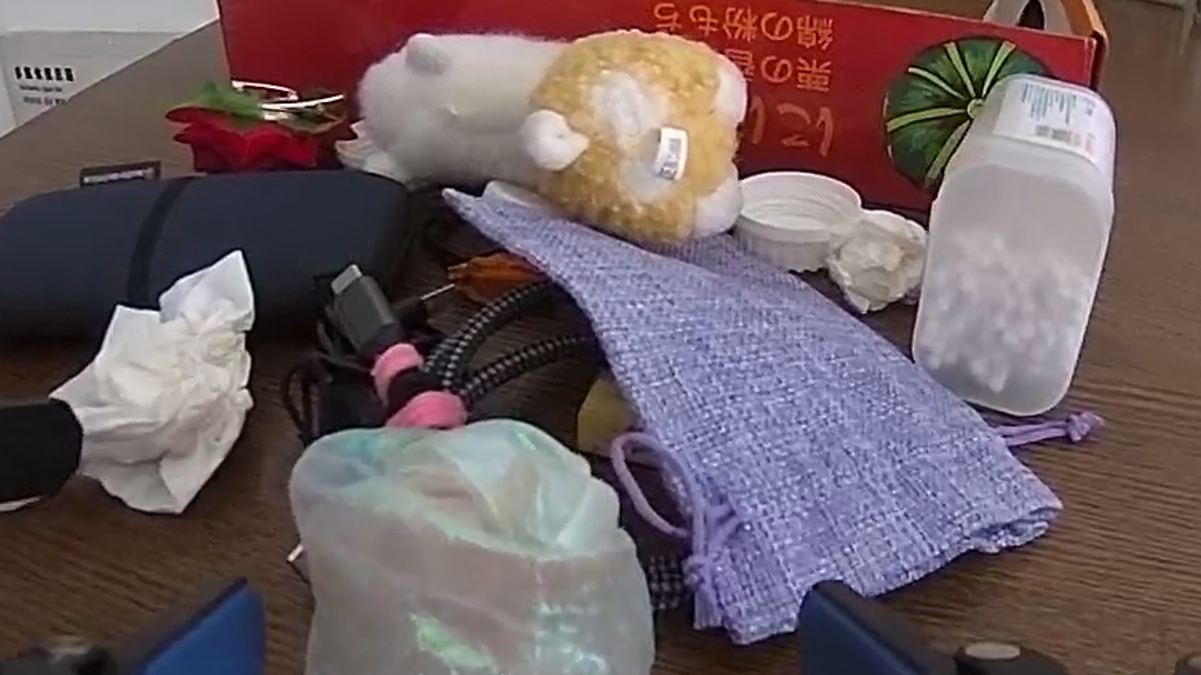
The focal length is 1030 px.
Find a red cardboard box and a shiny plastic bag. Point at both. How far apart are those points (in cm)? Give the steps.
Red cardboard box: pixel (867, 17), depth: about 30.4 cm
Shiny plastic bag: pixel (483, 634), depth: about 14.1 cm
Gap in the image plane: about 18.5 cm
Depth gap = 30.4 - 14.1 = 16.3 cm
Straight-line distance = sqrt(gap in the image plane^2 + depth gap^2) = sqrt(18.5^2 + 16.3^2) = 24.7 cm
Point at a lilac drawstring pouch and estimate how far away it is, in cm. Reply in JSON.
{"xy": [822, 460], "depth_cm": 20.3}
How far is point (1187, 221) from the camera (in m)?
0.34
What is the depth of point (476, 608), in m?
0.14
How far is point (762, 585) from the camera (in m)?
0.19
